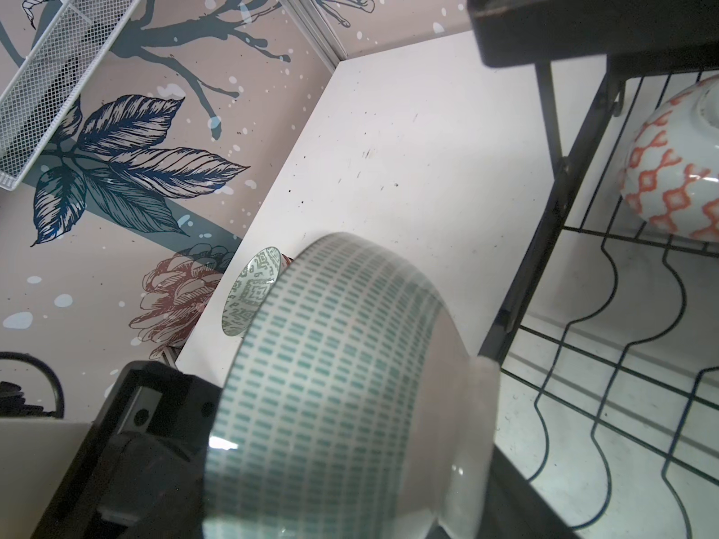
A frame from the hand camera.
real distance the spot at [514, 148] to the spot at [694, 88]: 15.1cm.
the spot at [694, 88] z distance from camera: 20.7cm.
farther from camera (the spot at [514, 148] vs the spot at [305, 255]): The spot at [514, 148].
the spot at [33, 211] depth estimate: 45.9cm.
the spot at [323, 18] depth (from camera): 64.0cm.
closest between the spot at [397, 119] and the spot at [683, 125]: The spot at [683, 125].
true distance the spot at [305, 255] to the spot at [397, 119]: 47.4cm.
